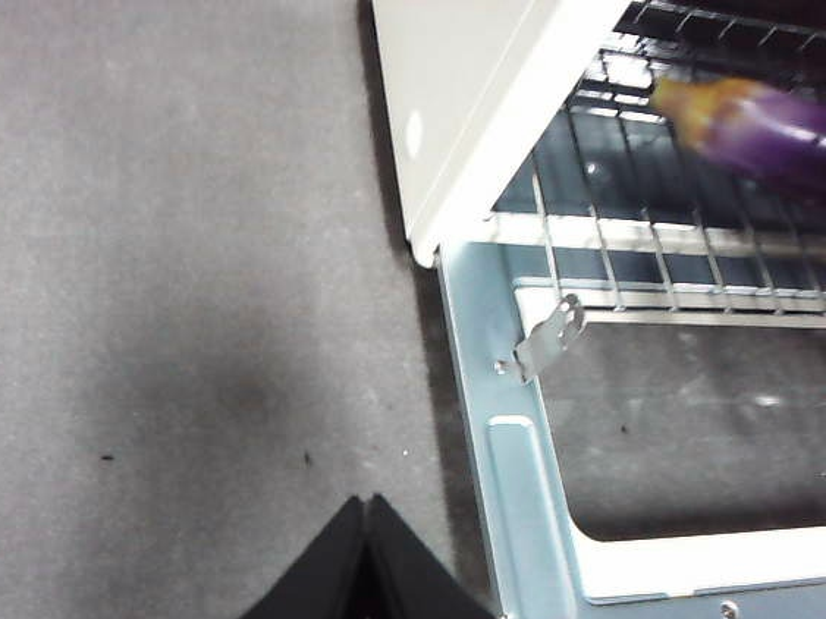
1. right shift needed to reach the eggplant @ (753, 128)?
Yep.
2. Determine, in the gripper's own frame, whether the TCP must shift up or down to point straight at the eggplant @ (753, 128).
Up.
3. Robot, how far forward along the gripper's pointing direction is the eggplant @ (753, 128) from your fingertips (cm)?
About 21 cm.
